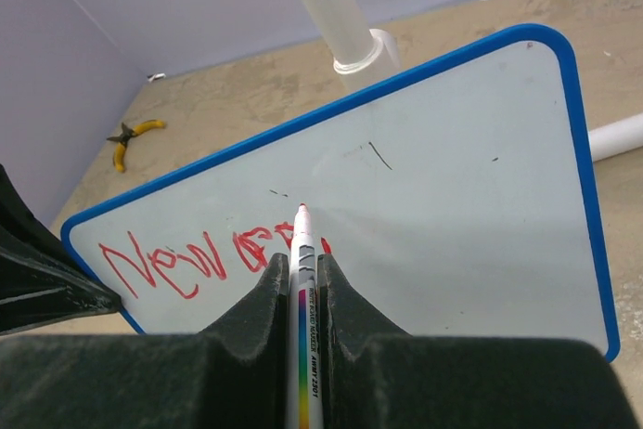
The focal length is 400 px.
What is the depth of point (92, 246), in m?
0.258
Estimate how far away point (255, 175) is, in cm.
21.4
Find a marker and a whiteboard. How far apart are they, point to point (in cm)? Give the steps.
Marker: pixel (305, 407), depth ≈ 9.2 cm
Whiteboard: pixel (436, 168), depth ≈ 19.7 cm
Difference across the image ≈ 9.3 cm
Depth difference = 19.7 - 9.2 = 10.5 cm
Distance = √(difference across the image² + depth difference²) = √(9.3² + 10.5²) = 14.0 cm
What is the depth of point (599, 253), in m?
0.205
